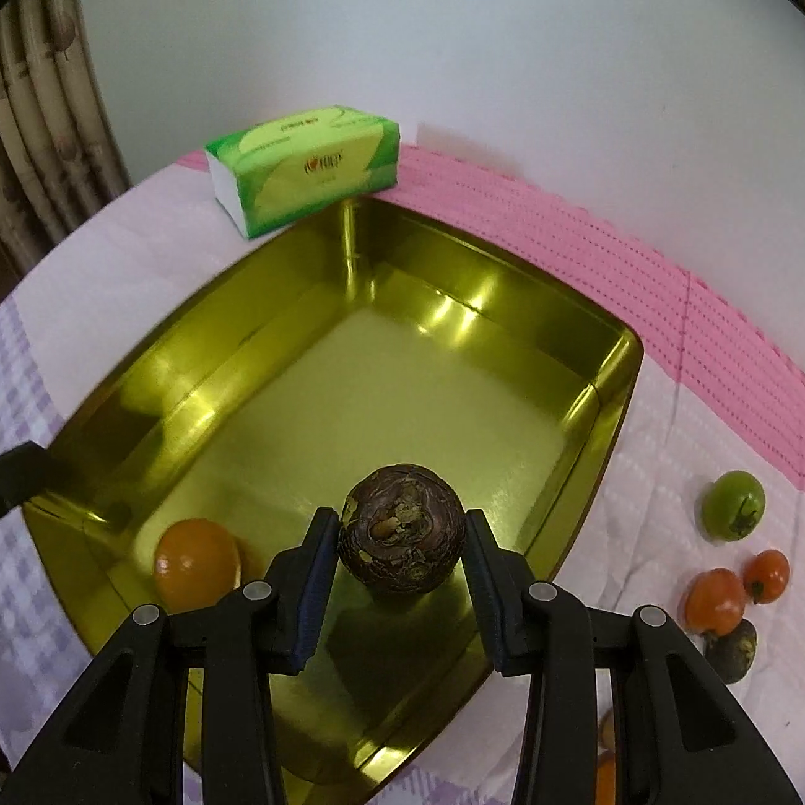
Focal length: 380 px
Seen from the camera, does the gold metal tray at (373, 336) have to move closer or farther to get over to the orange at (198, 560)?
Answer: closer
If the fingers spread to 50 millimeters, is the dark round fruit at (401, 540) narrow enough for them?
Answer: yes
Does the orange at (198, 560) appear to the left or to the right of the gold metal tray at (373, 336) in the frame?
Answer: left
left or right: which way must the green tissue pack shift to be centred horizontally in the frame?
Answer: right
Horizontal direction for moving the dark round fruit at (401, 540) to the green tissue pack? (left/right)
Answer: left
